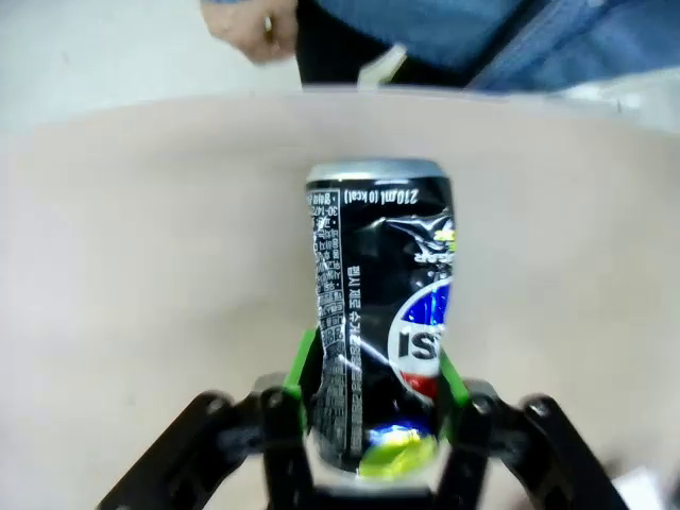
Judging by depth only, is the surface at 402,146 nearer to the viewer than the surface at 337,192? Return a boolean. False
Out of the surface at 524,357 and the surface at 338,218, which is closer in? The surface at 338,218.
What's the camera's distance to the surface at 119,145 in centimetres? Approximately 18.1 cm.
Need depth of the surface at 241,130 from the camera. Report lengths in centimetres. Approximately 18.7 cm.
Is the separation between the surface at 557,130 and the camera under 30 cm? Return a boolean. True
